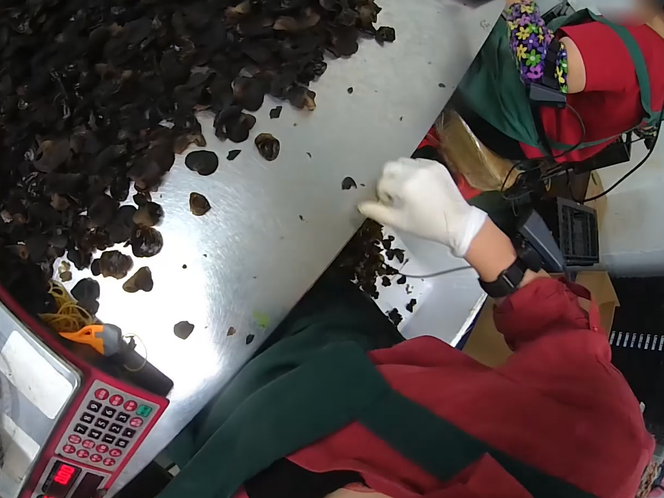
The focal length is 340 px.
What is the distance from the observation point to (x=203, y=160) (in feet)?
1.14

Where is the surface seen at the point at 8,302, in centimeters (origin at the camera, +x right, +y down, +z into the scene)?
(-30.8, 5.8, 20.8)

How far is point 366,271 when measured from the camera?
4.246 ft

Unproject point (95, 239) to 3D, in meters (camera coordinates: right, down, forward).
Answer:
(-0.253, -0.009, 0.296)

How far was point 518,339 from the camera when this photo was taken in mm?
301

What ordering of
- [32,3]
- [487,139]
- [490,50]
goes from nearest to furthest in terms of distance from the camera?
1. [32,3]
2. [490,50]
3. [487,139]

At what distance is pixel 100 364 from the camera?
0.960 ft

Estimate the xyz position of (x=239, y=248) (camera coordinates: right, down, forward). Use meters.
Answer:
(-0.104, 0.000, 0.367)

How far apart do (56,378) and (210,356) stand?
178mm

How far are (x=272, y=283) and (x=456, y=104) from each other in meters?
0.69

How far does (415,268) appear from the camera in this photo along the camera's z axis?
1392 mm

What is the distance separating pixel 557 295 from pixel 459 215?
14.8 cm

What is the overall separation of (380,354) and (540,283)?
0.672ft

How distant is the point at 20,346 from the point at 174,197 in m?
0.24

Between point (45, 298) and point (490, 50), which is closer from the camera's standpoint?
point (45, 298)

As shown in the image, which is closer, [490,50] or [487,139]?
[490,50]

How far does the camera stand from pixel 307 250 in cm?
39.8

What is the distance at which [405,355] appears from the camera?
11.10 inches

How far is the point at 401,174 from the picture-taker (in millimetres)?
366

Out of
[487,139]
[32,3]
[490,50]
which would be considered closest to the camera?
[32,3]

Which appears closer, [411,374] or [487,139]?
[411,374]

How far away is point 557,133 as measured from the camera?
0.59m

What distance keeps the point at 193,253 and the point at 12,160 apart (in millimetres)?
262
